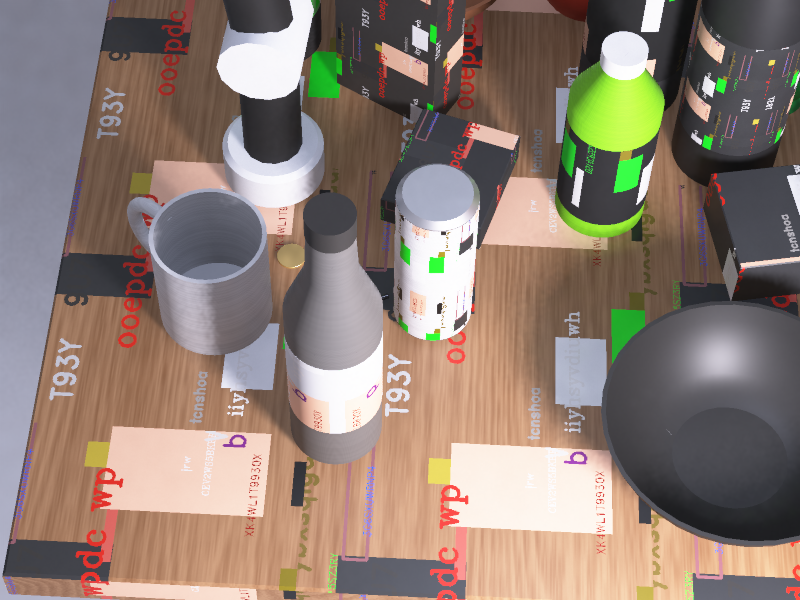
Input: Measure the bottle seen at (333, 339) to the bowl seen at (712, 421), straight line.
Output: 0.29 meters
Input: Where along the depth axis is the bottle seen at (333, 339), counting from the camera?
Output: 1.08 meters
Input: What distance is the bowl seen at (712, 421) from the camera at?
Output: 1.21 meters
Input: The coin seen at (291, 256) is how far from the camera?
Output: 1.29 meters
